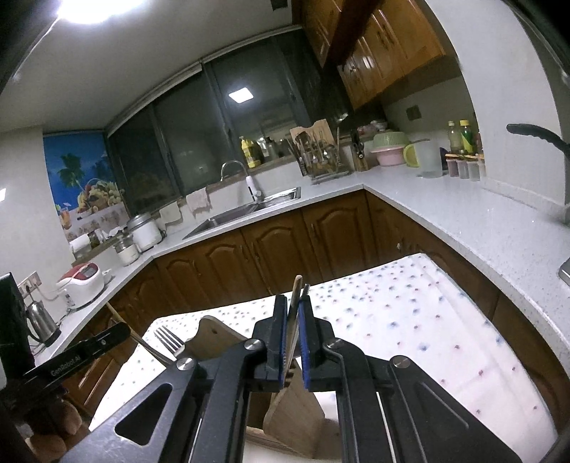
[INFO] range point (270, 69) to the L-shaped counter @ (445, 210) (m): 1.8
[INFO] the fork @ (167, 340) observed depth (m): 0.2
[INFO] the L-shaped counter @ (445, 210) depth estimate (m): 0.5
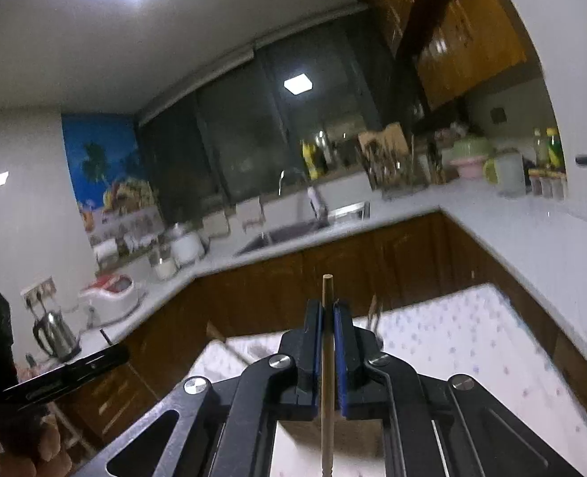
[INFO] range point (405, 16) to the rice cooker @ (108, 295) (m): 1.9
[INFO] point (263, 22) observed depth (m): 1.5
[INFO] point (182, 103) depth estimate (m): 2.1
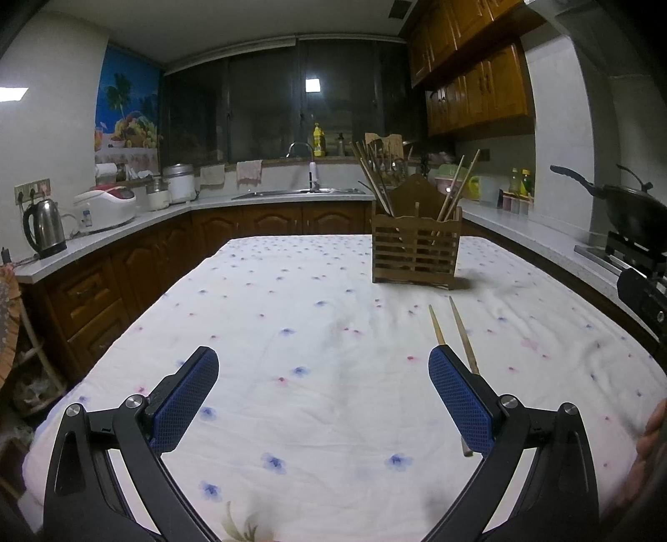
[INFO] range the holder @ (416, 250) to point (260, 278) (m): 0.3
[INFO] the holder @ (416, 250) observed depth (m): 0.4
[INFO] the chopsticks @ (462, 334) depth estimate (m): 0.3
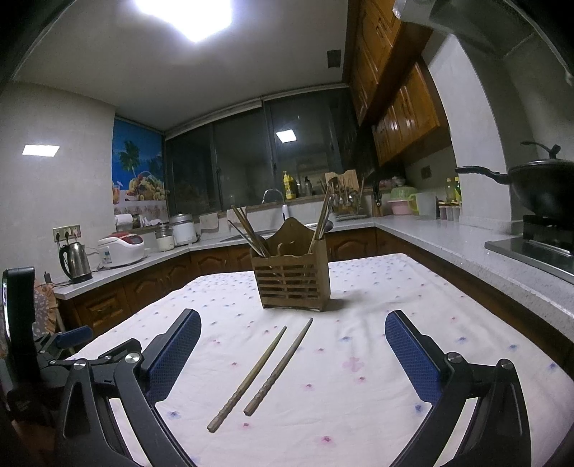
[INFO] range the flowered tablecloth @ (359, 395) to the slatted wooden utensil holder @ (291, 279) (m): 0.3
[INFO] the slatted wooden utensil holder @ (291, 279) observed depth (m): 0.4
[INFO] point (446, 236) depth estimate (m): 0.6
